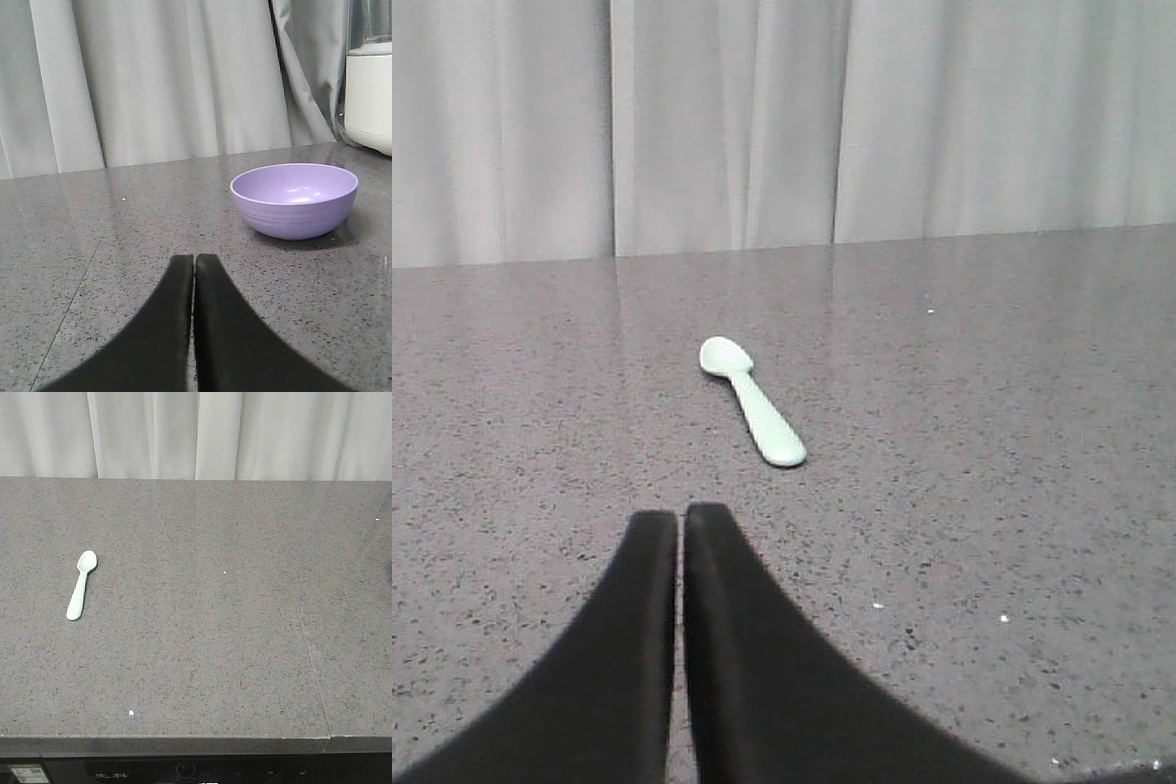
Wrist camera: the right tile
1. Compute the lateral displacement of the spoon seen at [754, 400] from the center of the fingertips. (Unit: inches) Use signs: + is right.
+1.9
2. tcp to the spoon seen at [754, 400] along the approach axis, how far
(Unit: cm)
30.7
